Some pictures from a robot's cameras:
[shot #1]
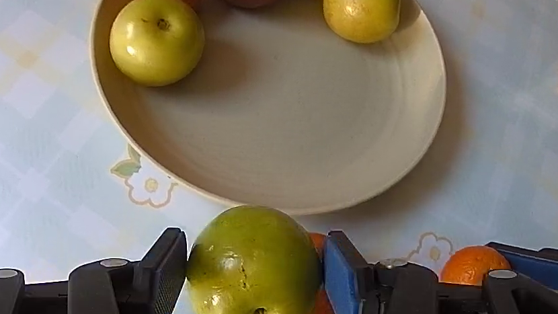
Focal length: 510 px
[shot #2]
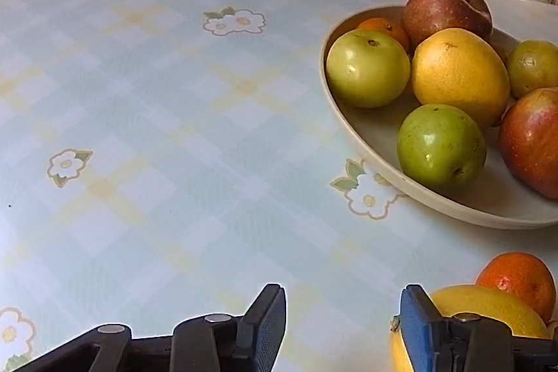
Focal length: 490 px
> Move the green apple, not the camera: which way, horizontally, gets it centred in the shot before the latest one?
right
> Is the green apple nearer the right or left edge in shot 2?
right
